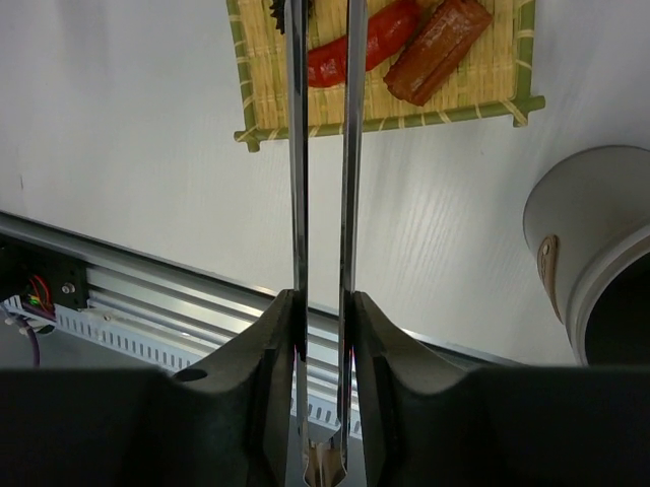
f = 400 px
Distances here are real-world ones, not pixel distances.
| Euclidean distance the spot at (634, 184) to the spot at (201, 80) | 31.5 centimeters |
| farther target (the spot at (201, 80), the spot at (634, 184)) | the spot at (201, 80) |
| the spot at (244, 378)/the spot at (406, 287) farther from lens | the spot at (406, 287) |
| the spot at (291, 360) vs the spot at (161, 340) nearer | the spot at (291, 360) |
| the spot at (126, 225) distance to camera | 41.8 centimeters |
